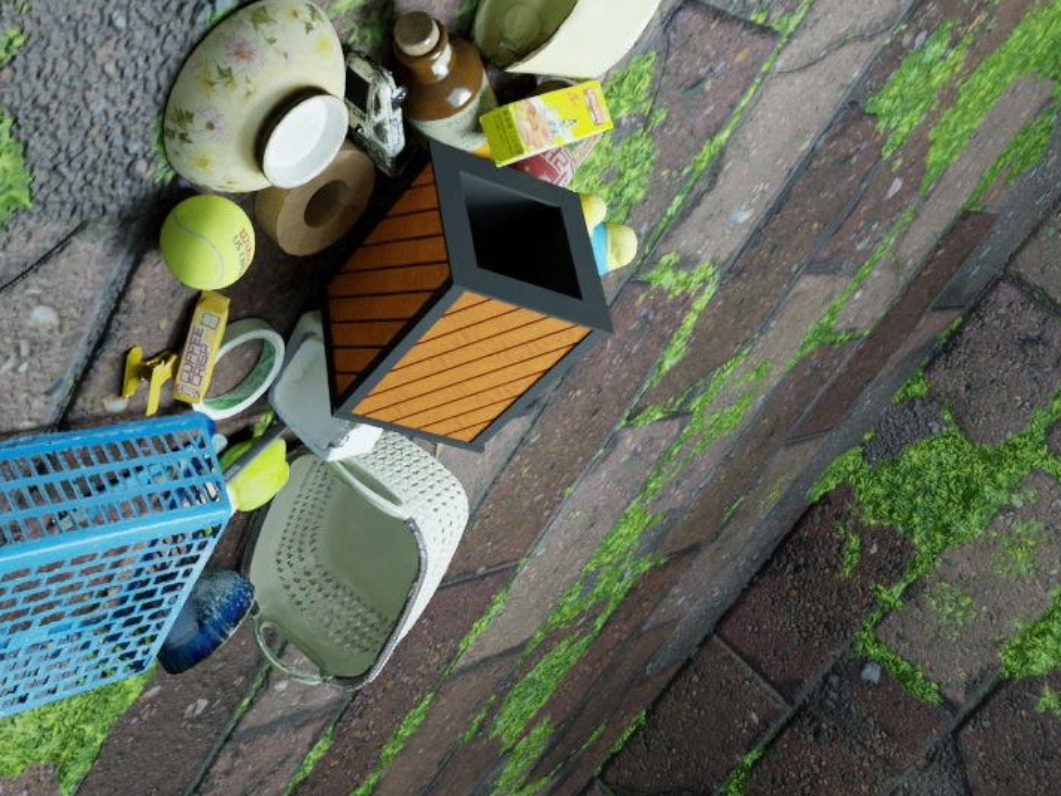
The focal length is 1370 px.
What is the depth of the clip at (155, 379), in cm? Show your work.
Edges: (160, 352), (149, 416)
Physical size parallel to the image plane: about 5.0 cm
Size in the image = sqrt((160 - 149)^2 + (416 - 352)^2) = 65 px
Distance from the camera = focal length * physical size / size in the image = 1370 * 5.0 / 65 = 105.4 cm
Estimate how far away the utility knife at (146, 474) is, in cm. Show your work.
Edges: (85, 483), (218, 464)
Physical size parallel to the image plane: about 11.2 cm
Size in the image = sqrt((218 - 85)^2 + (483 - 464)^2) = 134 px
Distance from the camera = focal length * physical size / size in the image = 1370 * 11.2 / 134 = 114.5 cm
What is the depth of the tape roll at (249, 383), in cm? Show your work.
Edges: (261, 319), (217, 421)
Physical size parallel to the image plane: about 9.1 cm
Size in the image = sqrt((261 - 217)^2 + (421 - 319)^2) = 111 px
Distance from the camera = focal length * physical size / size in the image = 1370 * 9.1 / 111 = 112.3 cm
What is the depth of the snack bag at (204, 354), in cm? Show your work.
Edges: (216, 292), (185, 403)
Physical size parallel to the image plane: about 8.8 cm
Size in the image = sqrt((216 - 185)^2 + (403 - 292)^2) = 115 px
Distance from the camera = focal length * physical size / size in the image = 1370 * 8.8 / 115 = 104.8 cm
